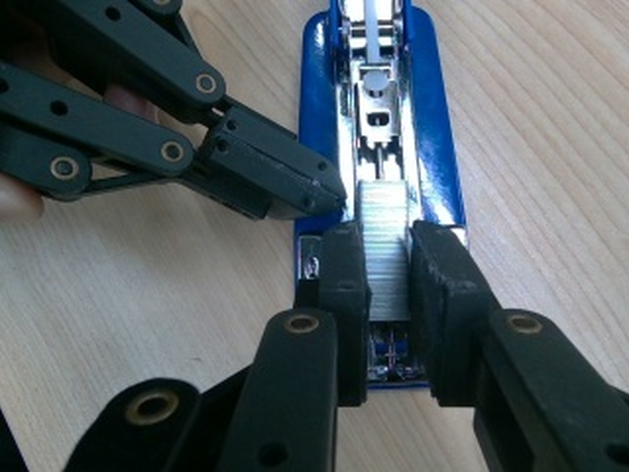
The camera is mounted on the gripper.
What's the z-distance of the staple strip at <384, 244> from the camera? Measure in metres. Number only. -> 0.096
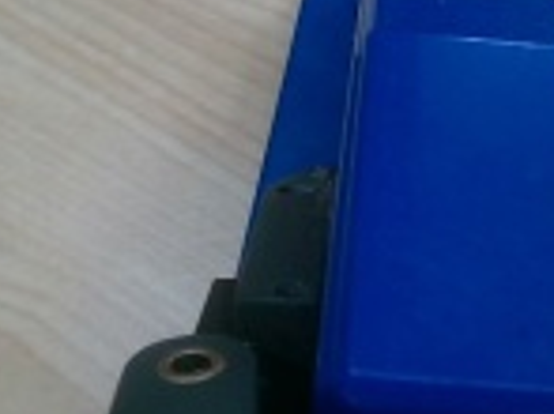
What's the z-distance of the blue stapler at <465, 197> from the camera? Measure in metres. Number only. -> 0.076
